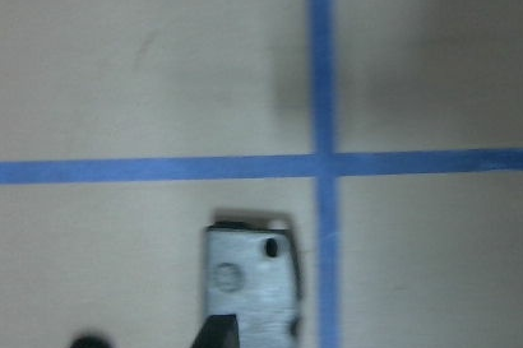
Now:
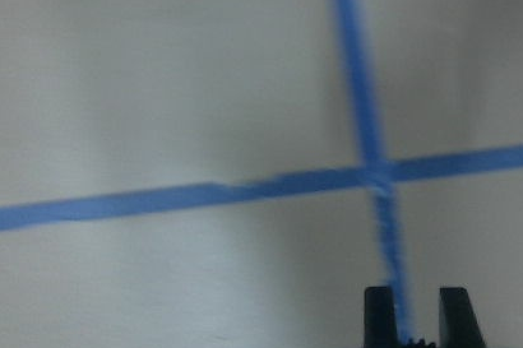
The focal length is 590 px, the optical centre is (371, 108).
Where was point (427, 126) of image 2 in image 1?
out of view
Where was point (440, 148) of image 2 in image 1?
out of view
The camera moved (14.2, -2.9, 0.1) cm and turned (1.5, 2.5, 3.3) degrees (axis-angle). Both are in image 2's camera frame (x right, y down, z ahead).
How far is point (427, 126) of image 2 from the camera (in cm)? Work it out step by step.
Match in image 1: out of view, so can't triangulate
Estimated depth: about 24.8 cm
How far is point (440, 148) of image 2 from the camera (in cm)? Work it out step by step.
Match in image 1: out of view, so can't triangulate
Estimated depth: about 25.1 cm
